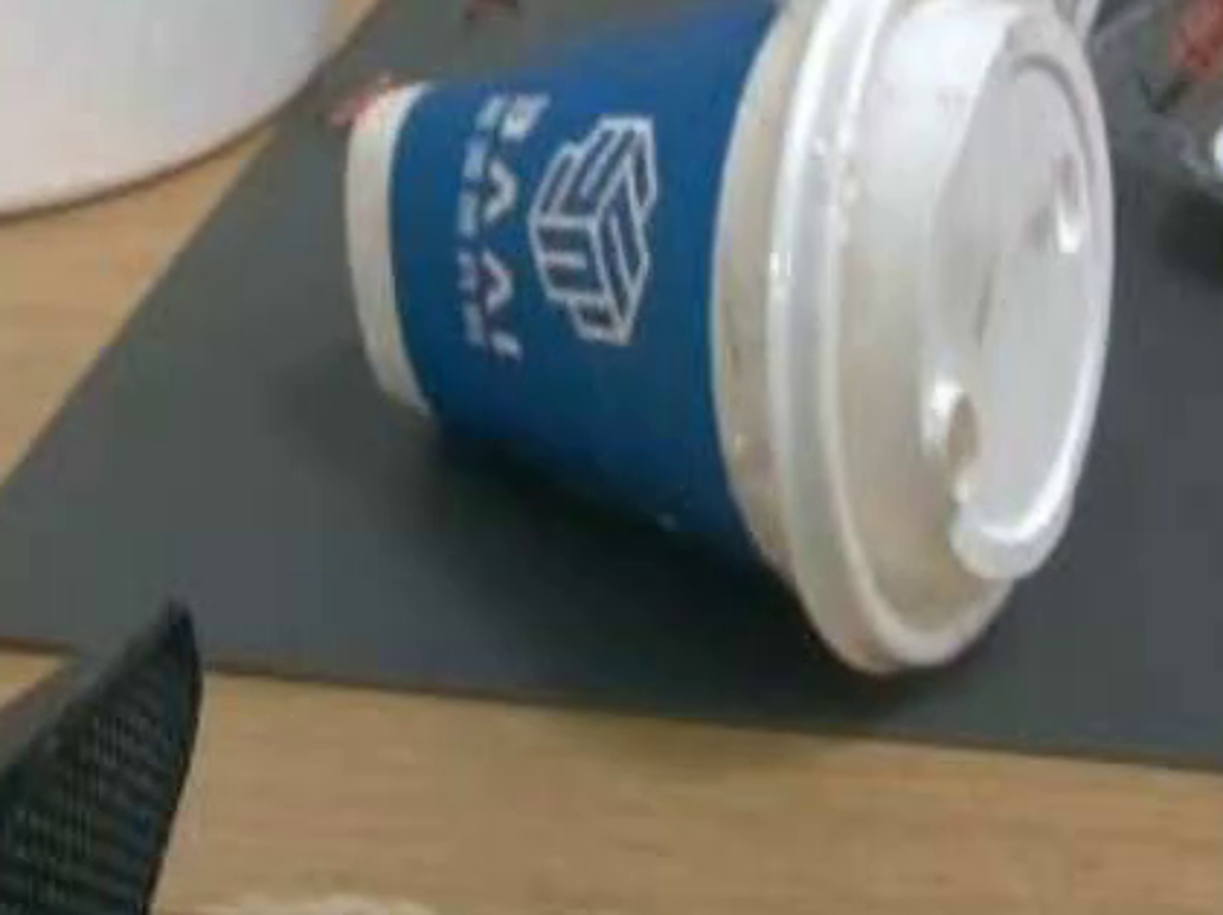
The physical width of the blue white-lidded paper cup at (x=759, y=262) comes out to 4.4 inches.
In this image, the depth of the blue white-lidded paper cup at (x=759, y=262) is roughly 7.6 inches.
